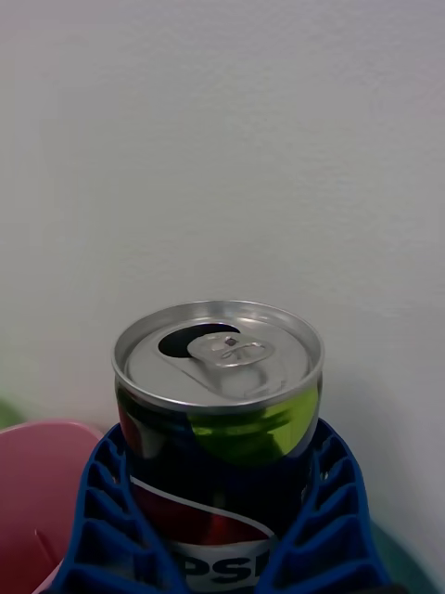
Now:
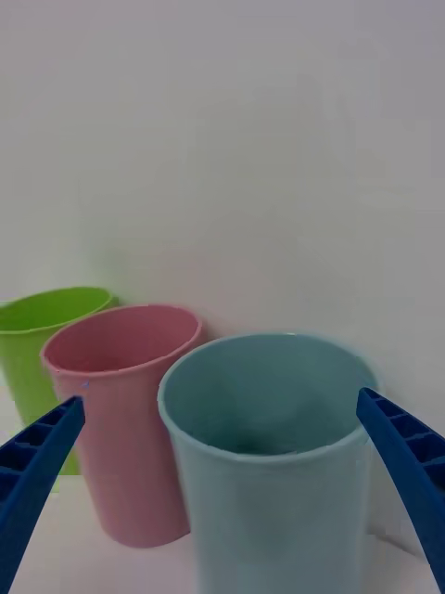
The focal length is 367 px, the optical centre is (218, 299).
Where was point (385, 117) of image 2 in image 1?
[394, 93]
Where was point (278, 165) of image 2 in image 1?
[196, 201]
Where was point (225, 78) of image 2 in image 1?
[77, 51]
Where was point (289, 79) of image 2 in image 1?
[192, 38]
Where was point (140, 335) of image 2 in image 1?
[28, 473]
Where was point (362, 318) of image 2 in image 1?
[377, 447]
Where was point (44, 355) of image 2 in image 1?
out of view
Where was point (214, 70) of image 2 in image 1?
[55, 38]
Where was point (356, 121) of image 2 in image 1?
[334, 106]
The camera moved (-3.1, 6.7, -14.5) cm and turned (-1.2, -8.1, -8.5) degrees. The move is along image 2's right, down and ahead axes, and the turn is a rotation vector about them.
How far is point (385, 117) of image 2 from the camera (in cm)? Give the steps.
Match in image 1: (394, 93)
Lens distortion: small
Corrected for the turn = (394, 93) rotated by (1.2, 8.1, 8.5) degrees = (499, 99)
Parallax in x = 499 - 385 = 114 px
Pixels from centre = 499 - 218 = 281 px
Depth = (focal length * move right - pixels from centre * move ahead) / parallax = (367 * (-3.1) - 281 * (-14.5)) / 114 = (-1137.7 - (-4074.5)) / 114 = 2936.8 / 114 = 25.8 cm
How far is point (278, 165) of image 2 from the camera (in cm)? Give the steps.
Match in image 1: (196, 201)
Lens distortion: small
Corrected for the turn = (196, 201) rotated by (1.2, 8.1, 8.5) degrees = (263, 194)
Parallax in y = 194 - 165 = 29 px
Pixels from centre = 194 - 299 = -105 px
Depth = (focal length * move down - pixels from centre * move ahead) / parallax = (367 * 6.7 - (-105) * (-14.5)) / 29 = (2458.9 - 1522.5) / 29 = 936.4 / 29 = 32.3 cm
